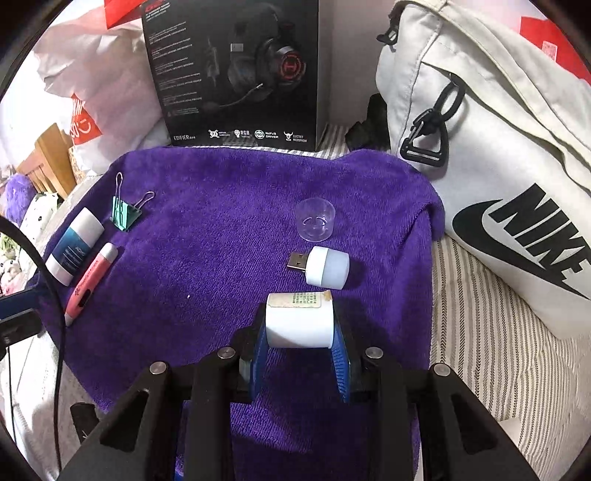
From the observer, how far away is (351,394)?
63 millimetres

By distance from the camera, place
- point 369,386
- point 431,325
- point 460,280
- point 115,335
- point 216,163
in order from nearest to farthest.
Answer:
point 369,386, point 431,325, point 115,335, point 460,280, point 216,163

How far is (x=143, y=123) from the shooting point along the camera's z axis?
220 mm

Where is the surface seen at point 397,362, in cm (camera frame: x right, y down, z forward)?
(3.5, 4.0, 7.0)

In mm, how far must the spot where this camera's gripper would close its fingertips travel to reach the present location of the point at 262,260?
45

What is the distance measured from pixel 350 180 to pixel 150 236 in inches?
6.70

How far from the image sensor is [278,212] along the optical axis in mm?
171

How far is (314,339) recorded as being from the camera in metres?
0.099

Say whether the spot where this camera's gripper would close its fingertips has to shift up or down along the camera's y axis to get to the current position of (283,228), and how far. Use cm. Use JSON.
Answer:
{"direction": "up", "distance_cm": 5.3}

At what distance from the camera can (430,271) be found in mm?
107

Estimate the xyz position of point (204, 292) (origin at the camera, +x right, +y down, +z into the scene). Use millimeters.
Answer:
(-62, 26, 135)

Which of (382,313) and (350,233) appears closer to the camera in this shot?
(382,313)

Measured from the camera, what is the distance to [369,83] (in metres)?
0.223

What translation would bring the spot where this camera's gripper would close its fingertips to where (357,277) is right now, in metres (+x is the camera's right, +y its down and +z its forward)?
(0.035, -0.020, 0.011)

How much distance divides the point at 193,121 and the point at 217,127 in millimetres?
37

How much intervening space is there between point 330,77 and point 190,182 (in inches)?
8.26

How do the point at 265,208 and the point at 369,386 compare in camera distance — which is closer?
the point at 369,386

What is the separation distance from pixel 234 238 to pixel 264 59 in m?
0.173

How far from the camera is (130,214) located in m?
0.166

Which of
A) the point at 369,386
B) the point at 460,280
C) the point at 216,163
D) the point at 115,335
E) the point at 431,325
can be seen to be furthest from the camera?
the point at 216,163

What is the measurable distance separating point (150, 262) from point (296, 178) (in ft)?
0.432

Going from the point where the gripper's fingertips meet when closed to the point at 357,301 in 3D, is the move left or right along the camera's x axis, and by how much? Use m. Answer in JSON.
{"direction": "right", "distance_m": 0.033}

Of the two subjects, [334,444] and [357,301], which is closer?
[334,444]

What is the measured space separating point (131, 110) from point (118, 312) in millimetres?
252

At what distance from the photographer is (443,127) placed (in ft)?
0.335

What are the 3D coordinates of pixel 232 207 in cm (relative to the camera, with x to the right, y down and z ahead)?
(-5.6, -3.6, 17.7)

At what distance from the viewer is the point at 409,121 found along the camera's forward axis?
0.126 m
